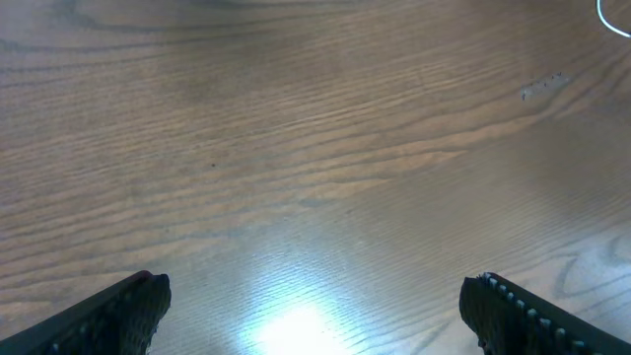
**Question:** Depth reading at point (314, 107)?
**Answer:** 34.1 centimeters or so.

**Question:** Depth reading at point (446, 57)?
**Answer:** 37.8 centimeters or so.

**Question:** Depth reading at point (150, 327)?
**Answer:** 9.2 centimeters or so.

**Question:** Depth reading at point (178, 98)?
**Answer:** 31.1 centimeters or so.

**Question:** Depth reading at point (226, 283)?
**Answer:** 31.8 centimeters or so.

